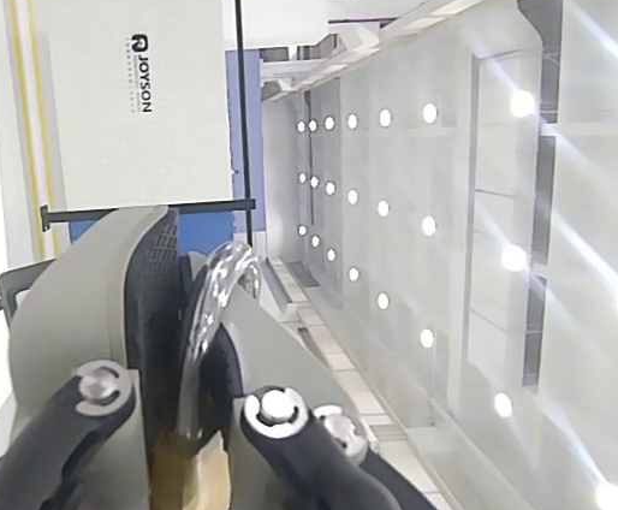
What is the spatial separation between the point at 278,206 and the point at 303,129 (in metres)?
1.105

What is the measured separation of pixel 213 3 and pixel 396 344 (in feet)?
18.919

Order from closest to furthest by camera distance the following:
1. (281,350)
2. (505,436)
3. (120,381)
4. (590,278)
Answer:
(120,381), (281,350), (590,278), (505,436)

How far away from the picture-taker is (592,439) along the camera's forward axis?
547.6 cm

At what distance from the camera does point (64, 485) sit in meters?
0.075

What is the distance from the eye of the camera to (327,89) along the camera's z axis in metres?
7.965

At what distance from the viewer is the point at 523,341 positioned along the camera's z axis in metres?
6.103

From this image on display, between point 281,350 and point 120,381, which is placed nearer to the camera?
point 120,381

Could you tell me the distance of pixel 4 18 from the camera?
253.5 cm

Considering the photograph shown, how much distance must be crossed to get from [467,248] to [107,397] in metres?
6.647

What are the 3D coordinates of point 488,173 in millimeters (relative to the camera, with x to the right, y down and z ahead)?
(1773, -809, 6201)

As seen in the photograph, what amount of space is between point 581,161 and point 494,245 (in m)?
1.194

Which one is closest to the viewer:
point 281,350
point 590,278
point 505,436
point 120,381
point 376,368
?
point 120,381

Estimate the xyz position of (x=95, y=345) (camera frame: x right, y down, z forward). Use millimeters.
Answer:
(-38, 16, 98)

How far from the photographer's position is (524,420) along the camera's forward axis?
609.0 centimetres

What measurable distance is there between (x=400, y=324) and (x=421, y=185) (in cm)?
179.4

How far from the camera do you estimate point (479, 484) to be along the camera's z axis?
6.558 metres

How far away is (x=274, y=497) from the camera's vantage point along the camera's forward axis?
86 mm

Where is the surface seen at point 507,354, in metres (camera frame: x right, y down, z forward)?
(1.981, 1.006, 6.210)

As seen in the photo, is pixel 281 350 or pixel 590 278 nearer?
pixel 281 350

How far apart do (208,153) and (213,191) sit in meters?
0.207

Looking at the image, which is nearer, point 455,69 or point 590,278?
point 590,278

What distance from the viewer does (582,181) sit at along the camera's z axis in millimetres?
5386
